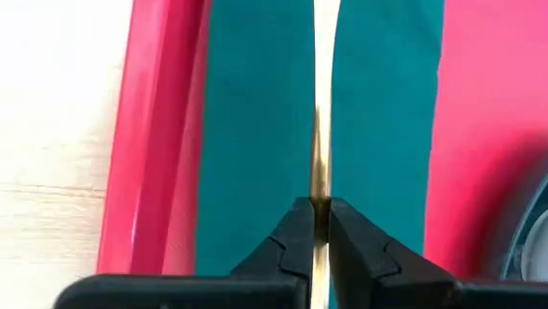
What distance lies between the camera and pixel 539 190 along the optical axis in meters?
0.173

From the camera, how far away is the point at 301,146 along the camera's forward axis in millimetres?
145

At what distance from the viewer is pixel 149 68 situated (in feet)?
0.360

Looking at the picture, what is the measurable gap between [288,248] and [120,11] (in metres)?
0.109

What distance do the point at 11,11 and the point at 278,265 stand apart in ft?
0.401

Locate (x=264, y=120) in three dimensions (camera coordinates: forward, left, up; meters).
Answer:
(0.137, 0.004, 0.015)

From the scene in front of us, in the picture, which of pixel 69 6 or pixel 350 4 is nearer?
pixel 69 6

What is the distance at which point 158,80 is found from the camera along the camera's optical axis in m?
0.112

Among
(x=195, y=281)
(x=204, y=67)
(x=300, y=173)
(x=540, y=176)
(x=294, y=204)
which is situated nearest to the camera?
(x=195, y=281)

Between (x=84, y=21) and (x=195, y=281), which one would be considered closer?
(x=195, y=281)

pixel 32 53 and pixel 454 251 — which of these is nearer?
pixel 32 53

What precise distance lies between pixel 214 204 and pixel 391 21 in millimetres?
124

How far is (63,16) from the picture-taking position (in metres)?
0.112

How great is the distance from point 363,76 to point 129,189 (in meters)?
0.117

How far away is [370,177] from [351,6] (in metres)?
0.085

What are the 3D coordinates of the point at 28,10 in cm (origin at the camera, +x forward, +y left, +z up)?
(10.8, 8.4, 4.9)

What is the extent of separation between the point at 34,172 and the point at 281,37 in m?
0.110

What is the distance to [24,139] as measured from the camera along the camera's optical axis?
113 millimetres

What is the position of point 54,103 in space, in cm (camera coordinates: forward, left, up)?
(11.5, 8.0, 1.9)

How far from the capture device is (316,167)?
0.110 metres

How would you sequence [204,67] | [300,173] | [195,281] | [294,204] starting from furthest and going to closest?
[300,173]
[204,67]
[294,204]
[195,281]

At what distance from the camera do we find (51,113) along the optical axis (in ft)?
0.377

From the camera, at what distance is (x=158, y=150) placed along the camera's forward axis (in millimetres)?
117
